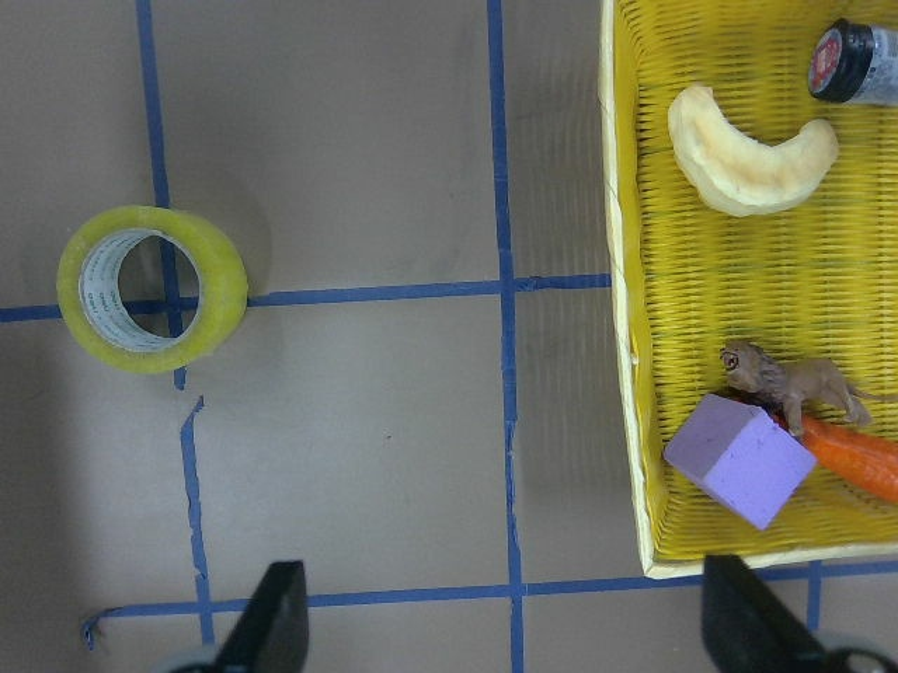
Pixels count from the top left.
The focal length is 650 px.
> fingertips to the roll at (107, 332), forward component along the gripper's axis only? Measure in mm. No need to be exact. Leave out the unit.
276
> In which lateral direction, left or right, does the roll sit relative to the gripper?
left
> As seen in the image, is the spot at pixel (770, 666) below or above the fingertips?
below
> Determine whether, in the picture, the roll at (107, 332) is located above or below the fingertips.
above
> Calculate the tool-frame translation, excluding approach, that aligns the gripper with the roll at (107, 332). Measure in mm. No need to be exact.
left by 244; up by 33
